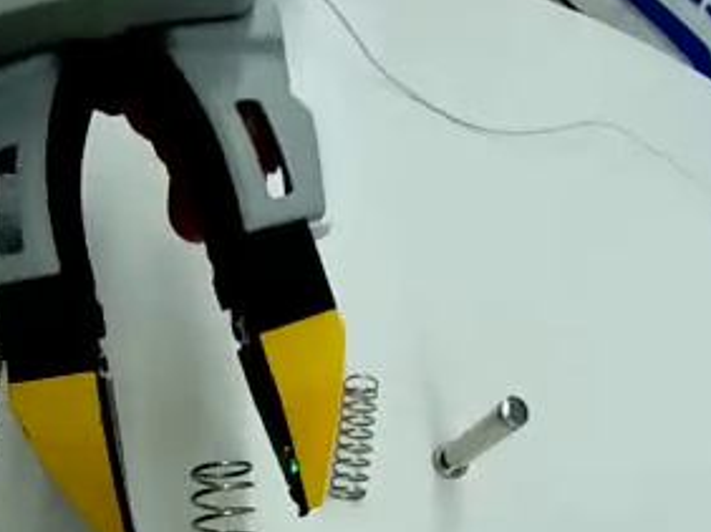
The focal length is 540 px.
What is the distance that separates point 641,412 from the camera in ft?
0.88

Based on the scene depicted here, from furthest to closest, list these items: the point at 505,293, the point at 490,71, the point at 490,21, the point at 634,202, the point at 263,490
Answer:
the point at 490,21 > the point at 490,71 > the point at 634,202 > the point at 505,293 > the point at 263,490

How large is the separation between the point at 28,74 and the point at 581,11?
3865 millimetres

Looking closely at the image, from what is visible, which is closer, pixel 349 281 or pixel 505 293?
pixel 349 281

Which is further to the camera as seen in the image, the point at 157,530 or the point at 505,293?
the point at 505,293

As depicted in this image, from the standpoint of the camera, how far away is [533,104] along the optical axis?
1.458 feet

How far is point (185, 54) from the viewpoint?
119 mm

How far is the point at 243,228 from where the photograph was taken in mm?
118

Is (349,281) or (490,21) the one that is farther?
(490,21)

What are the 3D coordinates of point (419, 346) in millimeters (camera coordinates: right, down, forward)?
(31, 38, 253)

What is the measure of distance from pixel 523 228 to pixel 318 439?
0.825 ft

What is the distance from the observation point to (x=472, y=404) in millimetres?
241

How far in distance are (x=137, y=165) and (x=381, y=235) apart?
14.4cm

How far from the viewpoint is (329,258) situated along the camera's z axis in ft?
0.90

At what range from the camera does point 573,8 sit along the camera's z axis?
3202 mm

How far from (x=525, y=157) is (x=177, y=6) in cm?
32.0

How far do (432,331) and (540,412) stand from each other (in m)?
0.07

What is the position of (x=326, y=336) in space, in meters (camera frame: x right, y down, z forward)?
(-0.007, 0.016, 0.121)

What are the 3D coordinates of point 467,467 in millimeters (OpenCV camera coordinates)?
(52, 84, 217)

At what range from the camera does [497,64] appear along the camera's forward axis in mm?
480

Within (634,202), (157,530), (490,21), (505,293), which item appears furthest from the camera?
(490,21)

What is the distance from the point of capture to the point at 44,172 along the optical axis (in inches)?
4.03

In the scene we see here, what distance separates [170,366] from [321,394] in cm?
12.1
